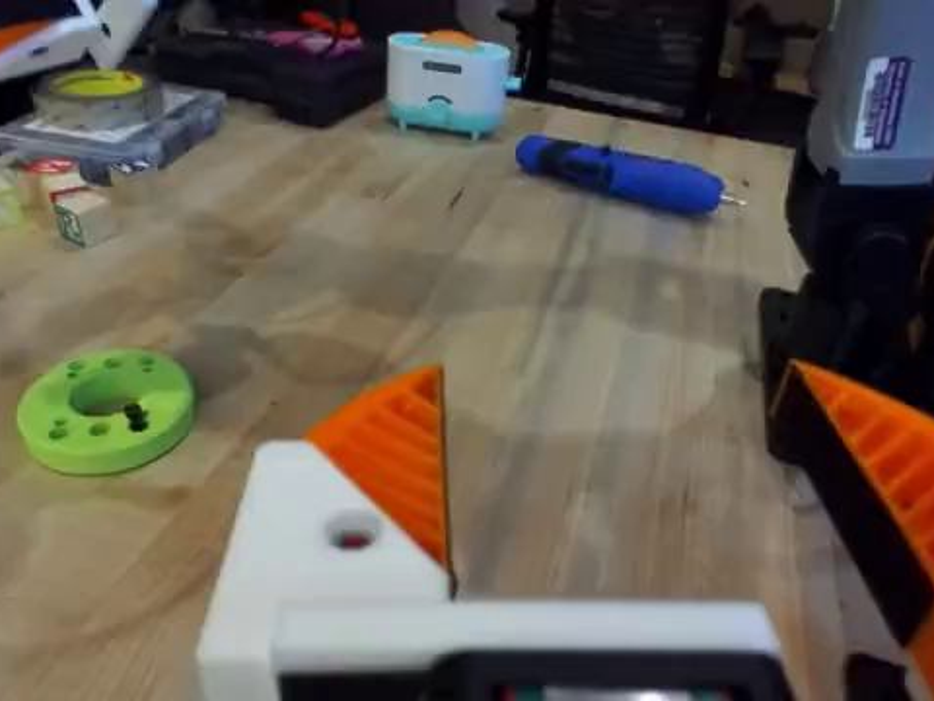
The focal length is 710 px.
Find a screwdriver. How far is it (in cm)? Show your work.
Location: (672, 185)
Endpoints: (517, 154), (742, 201)
Size in pixels = √((742 - 517)² + (201 - 154)²) = 230 px
Real size ≈ 23.5 cm
Depth = focal length × real size / size in pixels = 710 × 23.5 / 230 = 72.5 cm
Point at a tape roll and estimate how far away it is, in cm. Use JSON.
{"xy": [88, 100], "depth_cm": 63.1}
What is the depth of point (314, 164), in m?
0.71
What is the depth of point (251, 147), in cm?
73.3
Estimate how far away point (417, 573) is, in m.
0.12
